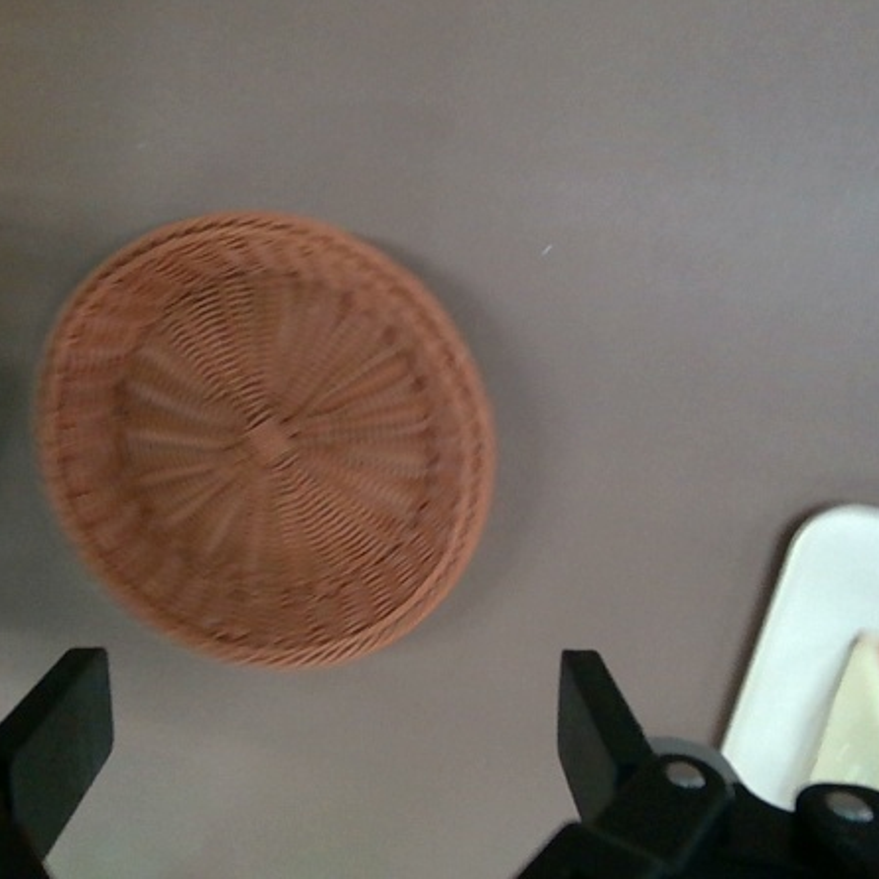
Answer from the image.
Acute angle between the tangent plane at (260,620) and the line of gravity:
40 degrees
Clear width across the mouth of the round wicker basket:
27.2cm
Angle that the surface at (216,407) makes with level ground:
1 degree
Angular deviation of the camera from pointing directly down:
16 degrees
